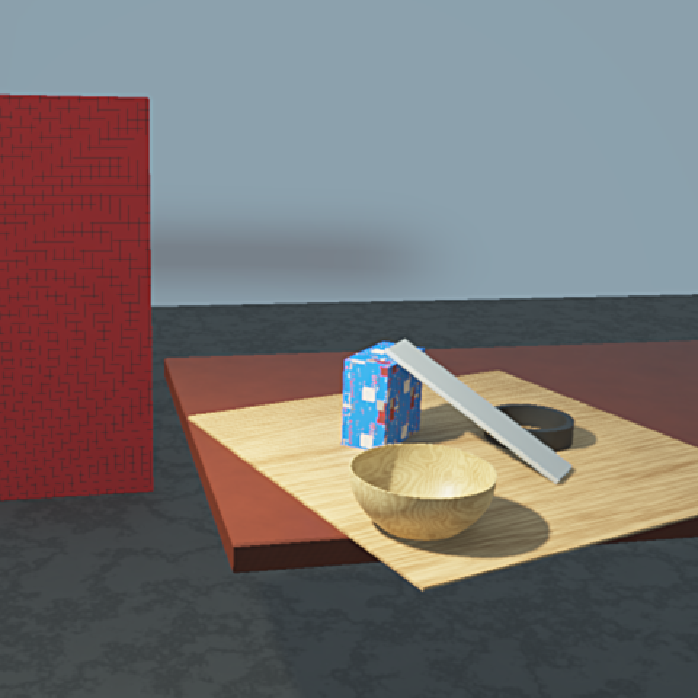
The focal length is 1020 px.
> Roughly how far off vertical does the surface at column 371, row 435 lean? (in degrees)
0
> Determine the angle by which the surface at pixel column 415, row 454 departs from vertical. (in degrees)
8
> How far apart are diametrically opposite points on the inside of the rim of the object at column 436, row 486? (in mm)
122
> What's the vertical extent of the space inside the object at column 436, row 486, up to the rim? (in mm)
46
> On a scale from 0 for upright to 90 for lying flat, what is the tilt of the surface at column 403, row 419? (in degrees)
0
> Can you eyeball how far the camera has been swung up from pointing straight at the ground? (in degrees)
75
